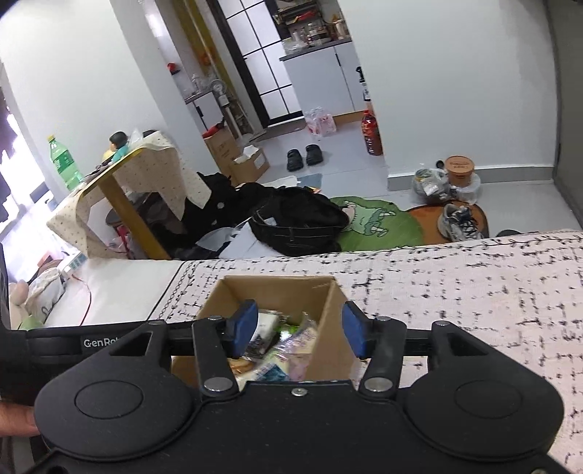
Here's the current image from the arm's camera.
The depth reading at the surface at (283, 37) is 219.4cm.
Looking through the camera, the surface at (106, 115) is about 131.9cm away.
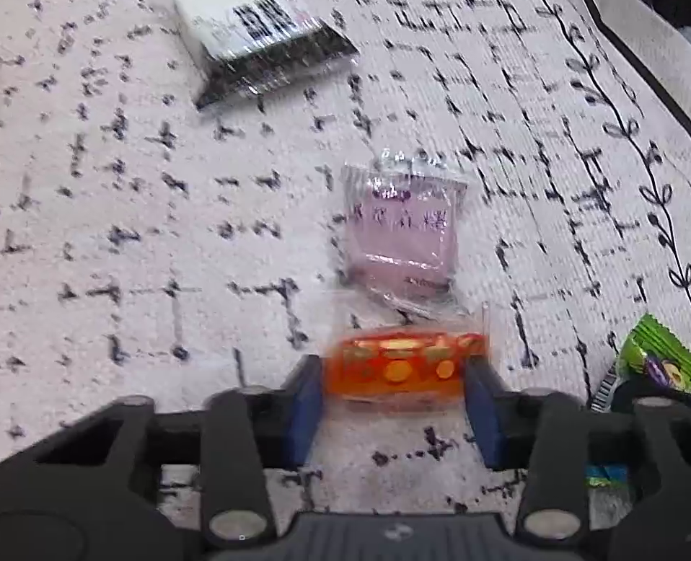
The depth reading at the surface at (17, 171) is 18.5cm.
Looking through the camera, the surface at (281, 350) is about 17.6cm away.
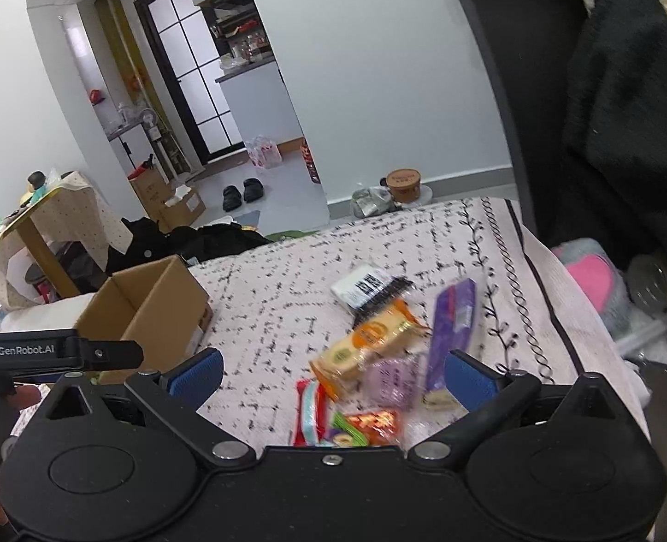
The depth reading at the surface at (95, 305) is 40.3cm.
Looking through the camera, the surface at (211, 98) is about 273.8cm away.
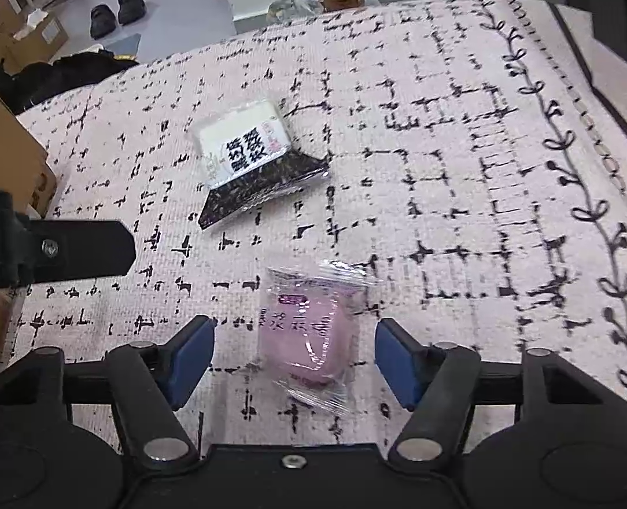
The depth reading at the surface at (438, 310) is 17.5cm.
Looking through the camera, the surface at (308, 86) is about 26.7cm away.
